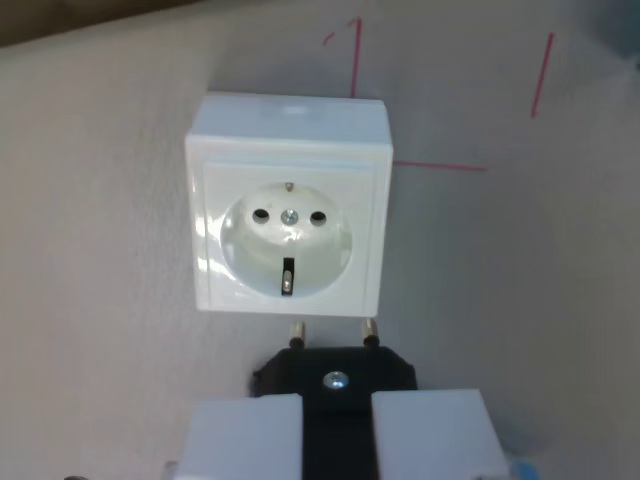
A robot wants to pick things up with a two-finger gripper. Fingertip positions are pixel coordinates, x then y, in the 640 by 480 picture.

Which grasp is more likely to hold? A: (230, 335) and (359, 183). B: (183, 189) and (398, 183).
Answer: B

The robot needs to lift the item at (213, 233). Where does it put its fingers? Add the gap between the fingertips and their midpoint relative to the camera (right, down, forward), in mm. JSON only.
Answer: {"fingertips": [[172, 189], [409, 200]], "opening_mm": 82, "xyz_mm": [-11, -17, 210]}

